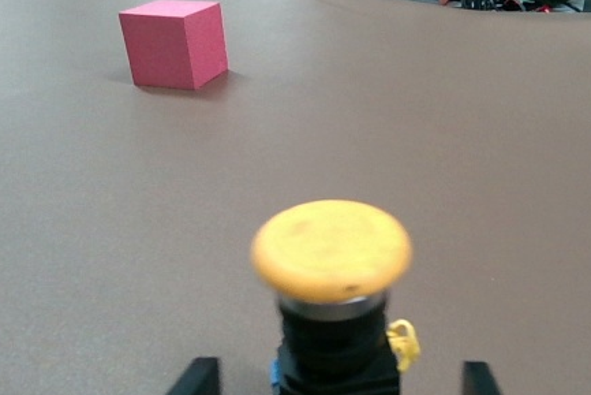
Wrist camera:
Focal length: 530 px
Query: I need the width of the red cube.
A. 7.8 centimeters
B. 26.2 centimeters
C. 14.3 centimeters
D. 4.3 centimeters
Result: A. 7.8 centimeters
Query: distance camera the red cube
A. 257.2 centimeters
B. 139.8 centimeters
C. 41.3 centimeters
D. 76.0 centimeters
Result: C. 41.3 centimeters
